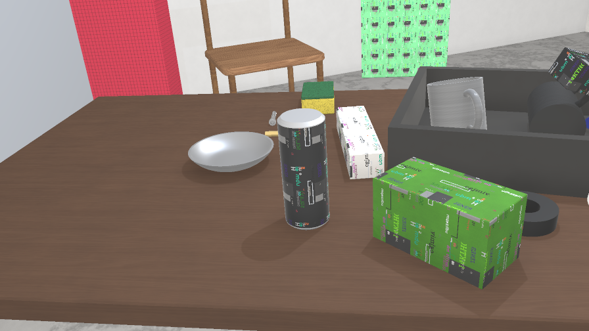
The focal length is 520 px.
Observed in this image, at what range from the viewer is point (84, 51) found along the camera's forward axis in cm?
210.6

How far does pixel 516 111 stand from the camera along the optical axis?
888mm

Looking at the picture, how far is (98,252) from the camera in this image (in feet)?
1.938

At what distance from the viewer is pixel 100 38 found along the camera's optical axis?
6.798 ft

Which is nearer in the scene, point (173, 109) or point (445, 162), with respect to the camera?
point (445, 162)

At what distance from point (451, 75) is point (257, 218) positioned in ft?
1.542

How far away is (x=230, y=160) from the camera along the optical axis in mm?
785

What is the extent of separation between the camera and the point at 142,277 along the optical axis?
0.543 meters

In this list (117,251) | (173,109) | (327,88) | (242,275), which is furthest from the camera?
(173,109)

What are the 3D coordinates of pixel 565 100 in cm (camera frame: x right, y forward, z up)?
(37.8, 72.4, 9.2)

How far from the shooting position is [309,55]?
2.135 m

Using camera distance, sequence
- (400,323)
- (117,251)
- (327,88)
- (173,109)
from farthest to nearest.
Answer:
(173,109)
(327,88)
(117,251)
(400,323)

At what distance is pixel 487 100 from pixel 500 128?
0.087 metres

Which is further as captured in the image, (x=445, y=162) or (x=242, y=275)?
(x=445, y=162)

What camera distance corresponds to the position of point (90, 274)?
55.4cm

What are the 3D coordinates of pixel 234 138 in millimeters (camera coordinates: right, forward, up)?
(-96, 829, 44)

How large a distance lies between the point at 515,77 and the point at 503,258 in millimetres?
465

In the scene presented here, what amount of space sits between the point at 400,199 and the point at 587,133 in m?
0.433

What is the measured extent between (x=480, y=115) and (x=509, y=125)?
20.0cm

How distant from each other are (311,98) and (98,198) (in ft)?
1.349

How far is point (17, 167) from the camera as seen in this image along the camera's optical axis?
0.827 metres

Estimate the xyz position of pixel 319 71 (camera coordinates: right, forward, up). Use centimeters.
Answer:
(10.6, 217.0, 39.3)

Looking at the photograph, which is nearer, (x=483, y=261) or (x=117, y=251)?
(x=483, y=261)
